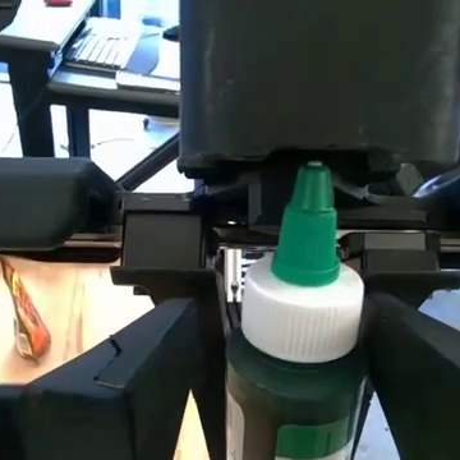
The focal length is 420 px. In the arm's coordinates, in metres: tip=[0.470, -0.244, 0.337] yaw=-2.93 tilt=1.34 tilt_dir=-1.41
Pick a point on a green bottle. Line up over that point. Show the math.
Green bottle: at (294, 357)
Spot straight below the gripper: (278, 306)
Gap right in the image ≈ 0.001 m
Gap up in the image ≈ -0.021 m
Image right, in the arm's axes = (cos(yaw), sin(yaw)) = (cos(-2.93), sin(-2.93)) = (-0.978, -0.210)
Image up, in the arm's axes = (-sin(yaw), cos(yaw)) = (0.210, -0.978)
Move = gap right × image right + gap up × image up = 0.001 × (-0.978, -0.210) + (-0.021) × (0.210, -0.978) = (-0.005, 0.020) m
Target = tip + move = (0.470, -0.244) + (-0.005, 0.020) = (0.465, -0.224) m
Length of the move = √((-0.005)² + 0.020²) = 0.021 m
Lined up already (within 0.02 m)? 0.021 ≥ 0.02, so no
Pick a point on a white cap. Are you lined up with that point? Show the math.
White cap: at (300, 318)
Spot straight below the gripper: (278, 306)
Gap right in the image ≈ -0.001 m
Gap up in the image ≈ -0.017 m
Image right, in the arm's axes = (cos(yaw), sin(yaw)) = (cos(-2.93), sin(-2.93)) = (-0.978, -0.210)
Image up, in the arm's axes = (-sin(yaw), cos(yaw)) = (0.210, -0.978)
Move = gap right × image right + gap up × image up = -0.001 × (-0.978, -0.210) + (-0.017) × (0.210, -0.978) = (-0.003, 0.017) m
Target = tip + move = (0.470, -0.244) + (-0.003, 0.017) = (0.467, -0.227) m
Length of the move = √((-0.003)² + 0.017²) = 0.017 m
Lined up (within 0.02 m)? 0.017 < 0.02, so yes
